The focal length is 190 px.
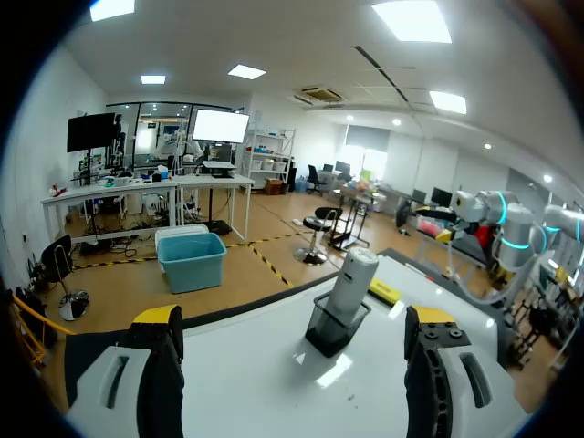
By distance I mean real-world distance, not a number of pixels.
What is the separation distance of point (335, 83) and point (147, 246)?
12.832ft

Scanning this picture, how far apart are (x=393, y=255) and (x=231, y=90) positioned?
5.171 metres

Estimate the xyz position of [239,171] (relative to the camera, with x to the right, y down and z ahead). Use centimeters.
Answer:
(-149.1, -143.0, 477.1)

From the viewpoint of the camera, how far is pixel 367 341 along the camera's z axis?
0.328 meters

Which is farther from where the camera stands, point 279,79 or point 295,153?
point 295,153

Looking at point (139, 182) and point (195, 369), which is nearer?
point (195, 369)

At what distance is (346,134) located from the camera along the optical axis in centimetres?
562.8

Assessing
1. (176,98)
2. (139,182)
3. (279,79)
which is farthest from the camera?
(176,98)

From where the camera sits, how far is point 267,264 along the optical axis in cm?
193.3

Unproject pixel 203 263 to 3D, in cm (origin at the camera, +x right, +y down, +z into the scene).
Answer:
(-67.1, 27.3, 127.0)

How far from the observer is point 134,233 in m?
1.529

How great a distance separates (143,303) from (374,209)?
556.7 cm

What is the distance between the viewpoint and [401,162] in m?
4.518

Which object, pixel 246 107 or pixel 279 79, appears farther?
pixel 246 107

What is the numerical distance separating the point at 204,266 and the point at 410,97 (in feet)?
12.643

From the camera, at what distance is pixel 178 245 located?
1.404 metres

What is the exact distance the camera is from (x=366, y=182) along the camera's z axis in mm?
2229

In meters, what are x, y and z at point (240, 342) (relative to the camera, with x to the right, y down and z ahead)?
(-0.100, 0.208, 0.288)

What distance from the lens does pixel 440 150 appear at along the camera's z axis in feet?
11.919

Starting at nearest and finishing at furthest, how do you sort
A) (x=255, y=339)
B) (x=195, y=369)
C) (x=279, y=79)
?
(x=195, y=369), (x=255, y=339), (x=279, y=79)

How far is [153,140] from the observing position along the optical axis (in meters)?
3.865

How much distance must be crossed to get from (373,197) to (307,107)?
12.936ft

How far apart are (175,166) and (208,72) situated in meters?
2.253
